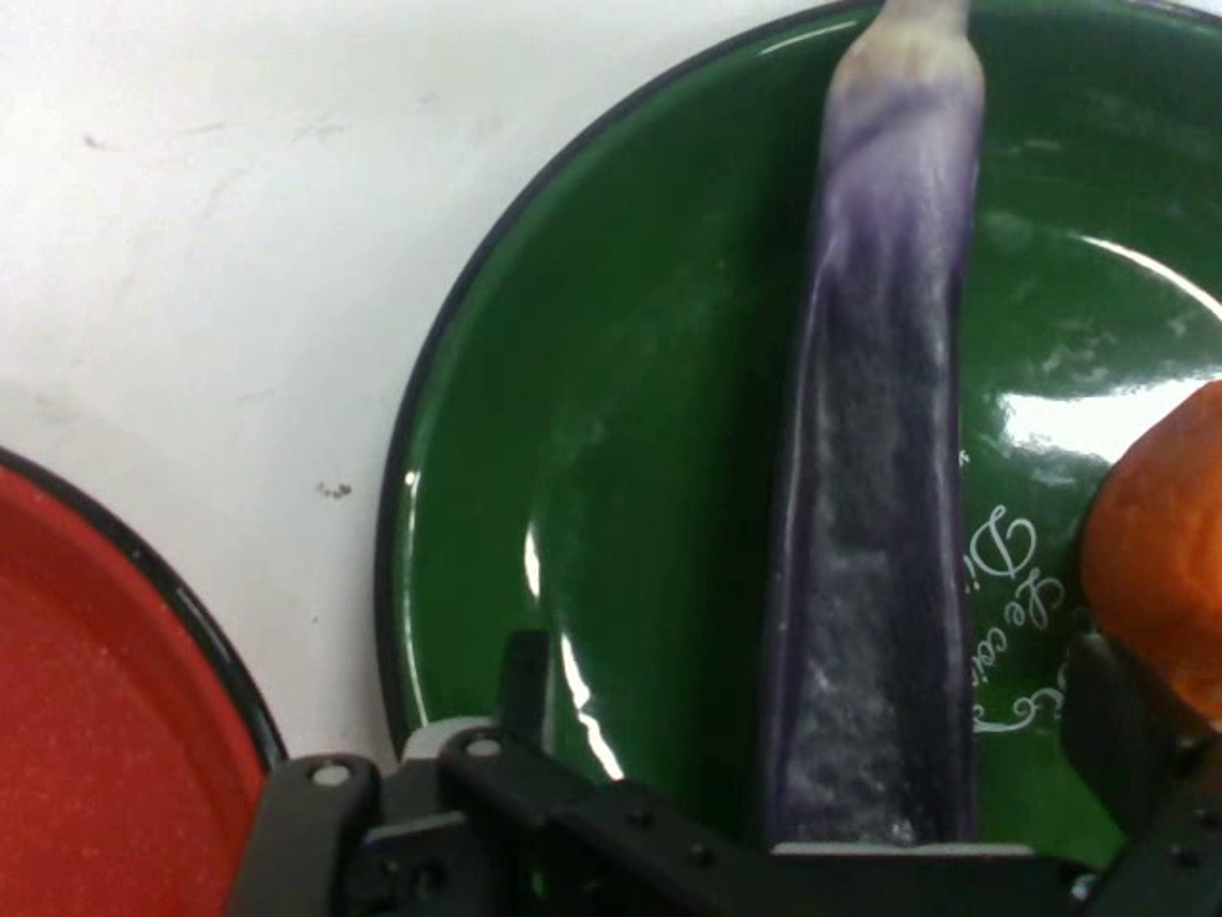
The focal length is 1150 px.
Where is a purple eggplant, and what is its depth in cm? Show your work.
Position in the image: (879, 476)
Opposite edges: (786, 420), (958, 423)
Size in the image = sqrt((958 - 786)^2 + (423 - 420)^2) = 172 px
Real size: about 3.0 cm
Depth = focal length * real size / size in the image = 1150 * 3.0 / 172 = 20.1 cm
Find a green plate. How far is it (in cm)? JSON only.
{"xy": [631, 440], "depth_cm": 23.9}
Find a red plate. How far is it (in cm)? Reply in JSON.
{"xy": [94, 728], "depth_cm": 23.6}
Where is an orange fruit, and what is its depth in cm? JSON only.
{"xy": [1167, 545], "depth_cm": 19.0}
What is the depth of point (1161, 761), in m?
0.136
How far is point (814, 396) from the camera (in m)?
0.205
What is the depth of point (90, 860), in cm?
23.4
